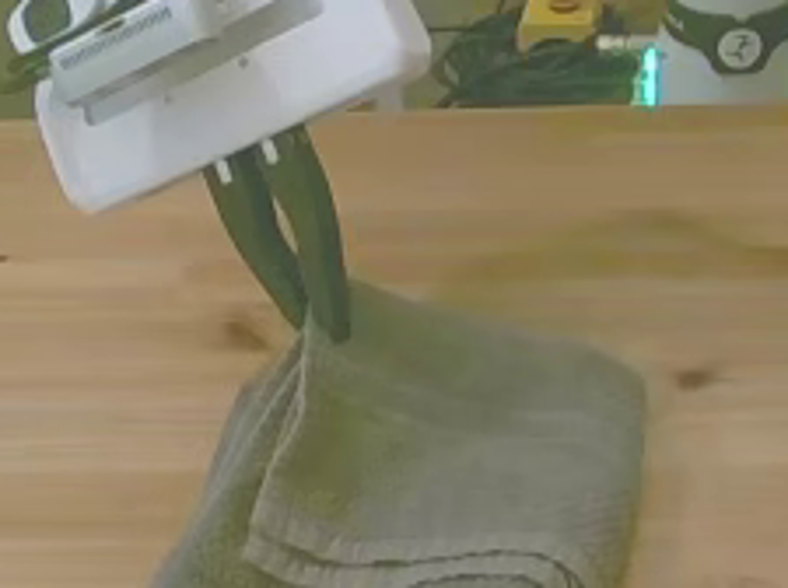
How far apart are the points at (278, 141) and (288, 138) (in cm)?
0.6
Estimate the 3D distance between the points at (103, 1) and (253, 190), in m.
0.11
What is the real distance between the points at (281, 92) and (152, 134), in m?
0.07
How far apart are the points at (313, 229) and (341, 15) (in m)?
0.11
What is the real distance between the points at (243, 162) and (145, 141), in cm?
4.9
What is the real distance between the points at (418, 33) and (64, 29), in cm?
16.9
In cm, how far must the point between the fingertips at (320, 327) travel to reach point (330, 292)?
1.9
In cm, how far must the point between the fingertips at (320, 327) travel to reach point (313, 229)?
4.9
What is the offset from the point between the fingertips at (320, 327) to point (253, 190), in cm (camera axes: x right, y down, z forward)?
-3.1, -6.6, -0.8
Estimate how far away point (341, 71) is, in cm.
61.8
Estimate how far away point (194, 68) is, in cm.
64.4
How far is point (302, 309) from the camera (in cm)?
65.9
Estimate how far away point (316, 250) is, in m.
0.65
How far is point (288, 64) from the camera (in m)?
0.63
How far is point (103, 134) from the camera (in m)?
0.67
